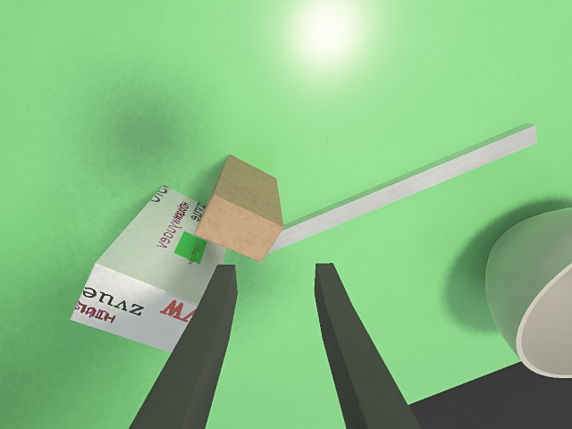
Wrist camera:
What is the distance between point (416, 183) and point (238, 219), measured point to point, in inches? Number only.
5.4

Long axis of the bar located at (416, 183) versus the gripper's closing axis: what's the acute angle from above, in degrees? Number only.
23

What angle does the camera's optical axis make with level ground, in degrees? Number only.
64

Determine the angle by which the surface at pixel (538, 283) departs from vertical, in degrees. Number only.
2

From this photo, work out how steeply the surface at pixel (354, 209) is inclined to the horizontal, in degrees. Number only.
0

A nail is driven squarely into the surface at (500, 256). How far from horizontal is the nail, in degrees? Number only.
29

